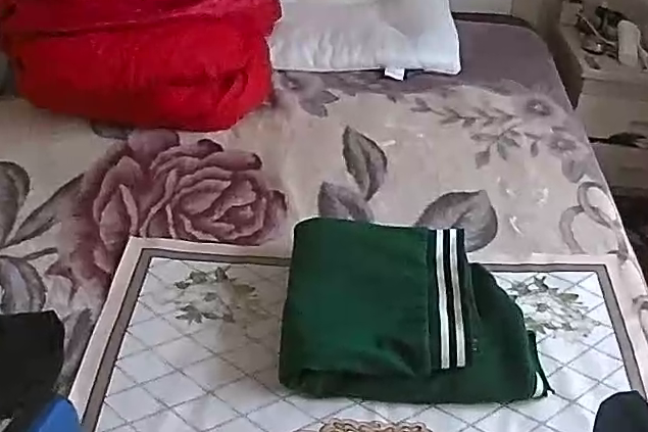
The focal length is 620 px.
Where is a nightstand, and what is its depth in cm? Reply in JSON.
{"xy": [641, 90], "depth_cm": 159.8}
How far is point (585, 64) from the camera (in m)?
1.57
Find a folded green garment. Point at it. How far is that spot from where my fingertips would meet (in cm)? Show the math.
Where the fingertips would meet: pixel (342, 375), depth ≈ 13.1 cm
Folded green garment: pixel (401, 317), depth ≈ 86.9 cm
Forward = object depth - fingertip depth = 86.9 - 13.1 = 73.8 cm
Right of the fingertips ≈ 8.2 cm
Down from the fingertips ≈ 11.2 cm
Total distance = √(forward² + right² + down²) = √(73.8² + 8.2² + 11.2²) = 75.1 cm
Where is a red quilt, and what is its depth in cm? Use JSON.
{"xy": [136, 21], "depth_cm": 117.8}
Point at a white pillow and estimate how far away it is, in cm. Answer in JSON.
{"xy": [370, 21], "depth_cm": 151.9}
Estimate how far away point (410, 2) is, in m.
1.54
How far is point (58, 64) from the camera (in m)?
1.17
